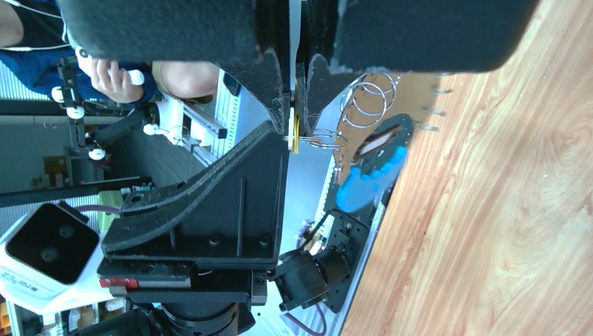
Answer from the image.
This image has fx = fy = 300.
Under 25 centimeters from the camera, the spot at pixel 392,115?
No
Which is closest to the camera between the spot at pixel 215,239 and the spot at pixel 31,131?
The spot at pixel 215,239
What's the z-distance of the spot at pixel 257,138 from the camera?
About 16.1 centimeters
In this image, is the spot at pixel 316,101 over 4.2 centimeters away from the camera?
Yes
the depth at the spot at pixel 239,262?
About 17.8 centimeters
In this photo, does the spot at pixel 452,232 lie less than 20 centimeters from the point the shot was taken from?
No
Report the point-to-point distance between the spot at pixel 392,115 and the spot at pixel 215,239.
About 36.5 centimeters
